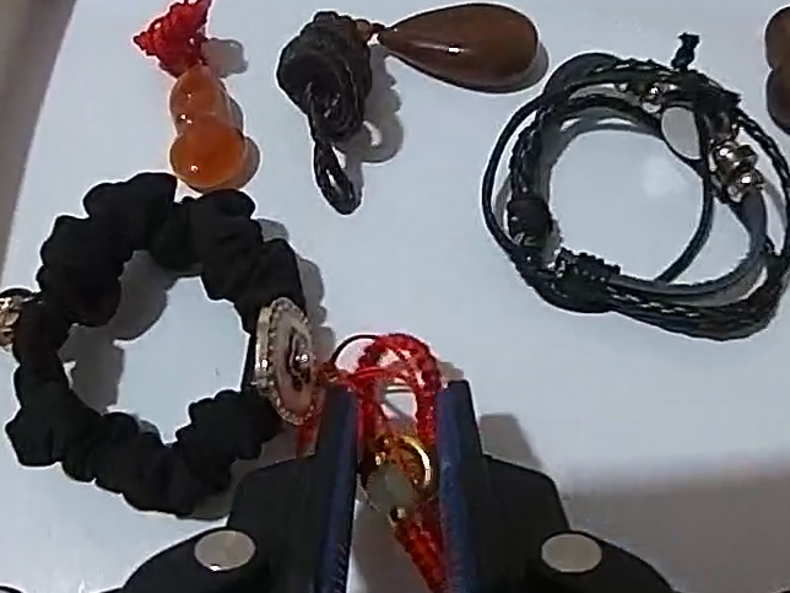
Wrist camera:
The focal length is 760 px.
Q: With x increasing toward the image's left edge, which of the black scrunchie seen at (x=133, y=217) or the brown teardrop pendant has the larger x?
A: the black scrunchie
Q: Which one, the brown teardrop pendant or the black scrunchie, is not the rightmost of the two?
A: the black scrunchie
